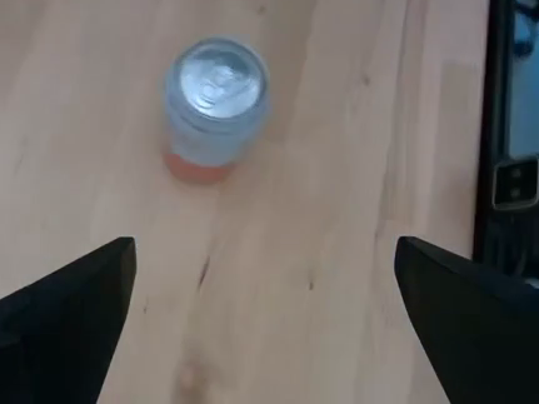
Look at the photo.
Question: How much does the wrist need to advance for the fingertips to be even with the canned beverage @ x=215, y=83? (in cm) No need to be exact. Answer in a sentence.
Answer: For the fingertips to be even with the canned beverage @ x=215, y=83, the arm must advance 14 centimetres.

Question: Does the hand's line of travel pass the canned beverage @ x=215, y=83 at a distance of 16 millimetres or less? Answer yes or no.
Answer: No

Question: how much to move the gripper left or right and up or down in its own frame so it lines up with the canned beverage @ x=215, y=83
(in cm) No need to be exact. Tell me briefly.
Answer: Move 2 centimetres left and 3 centimetres up.

